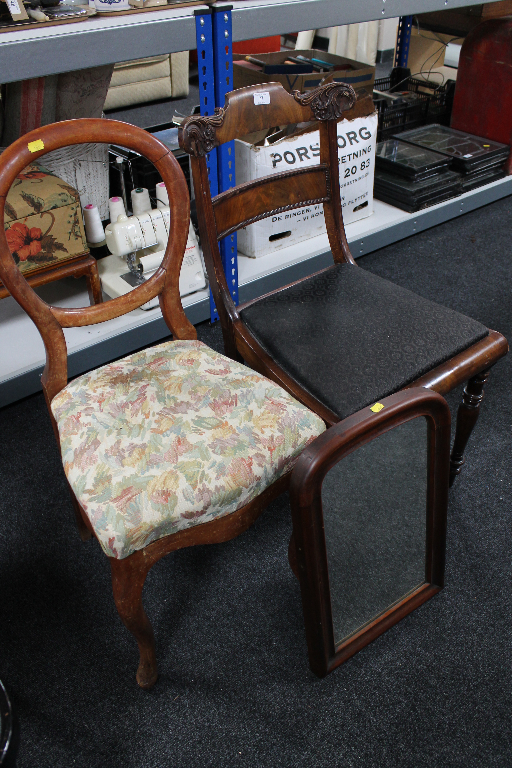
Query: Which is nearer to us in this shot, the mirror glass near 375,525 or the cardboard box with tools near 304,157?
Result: That's the mirror glass.
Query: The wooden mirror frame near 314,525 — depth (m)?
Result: I'd say 1.57m.
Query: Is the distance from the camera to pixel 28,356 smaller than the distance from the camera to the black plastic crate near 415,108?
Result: Yes.
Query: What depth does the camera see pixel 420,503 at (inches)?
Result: That's 70in.
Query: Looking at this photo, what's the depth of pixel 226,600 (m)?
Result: It's about 1.90m away.
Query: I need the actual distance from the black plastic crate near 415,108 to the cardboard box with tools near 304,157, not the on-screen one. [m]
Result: approx 1.06m
